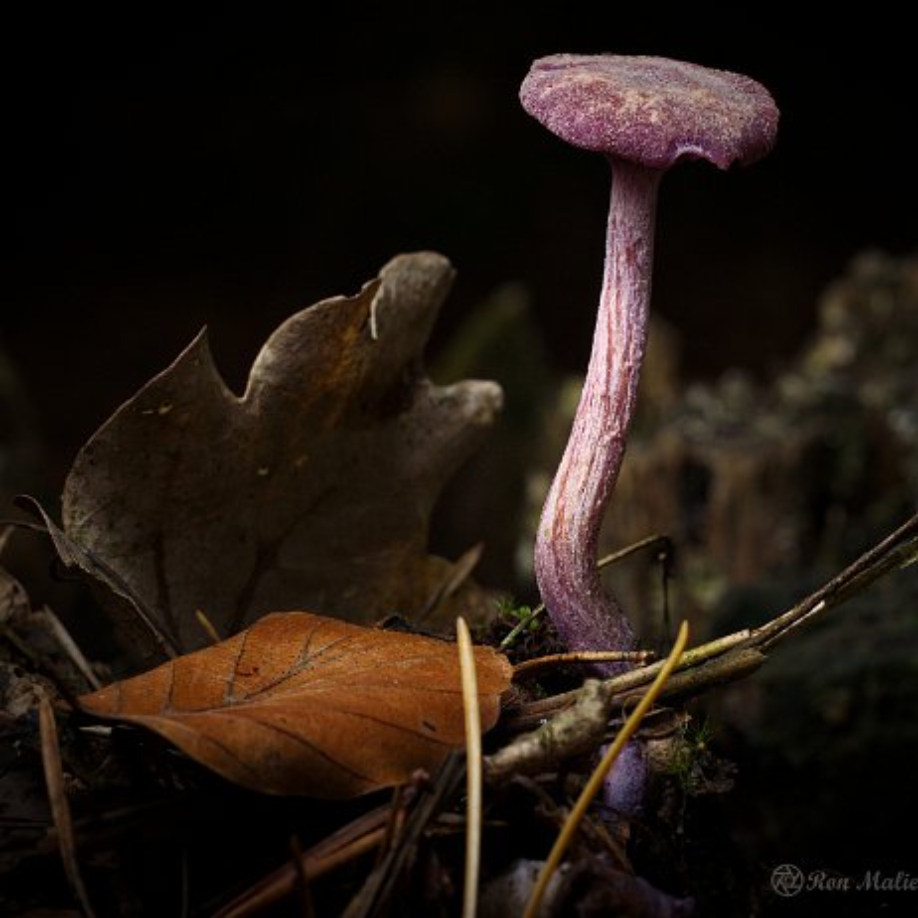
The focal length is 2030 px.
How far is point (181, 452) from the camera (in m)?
0.231
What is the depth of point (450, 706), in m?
0.201
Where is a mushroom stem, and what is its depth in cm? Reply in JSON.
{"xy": [603, 428], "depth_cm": 21.7}
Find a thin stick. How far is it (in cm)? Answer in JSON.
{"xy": [581, 658], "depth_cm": 21.5}
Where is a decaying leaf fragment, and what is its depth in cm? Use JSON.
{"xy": [287, 471], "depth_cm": 24.4}
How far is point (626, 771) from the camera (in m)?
0.209
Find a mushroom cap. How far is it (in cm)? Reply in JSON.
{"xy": [650, 108], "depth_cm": 20.2}
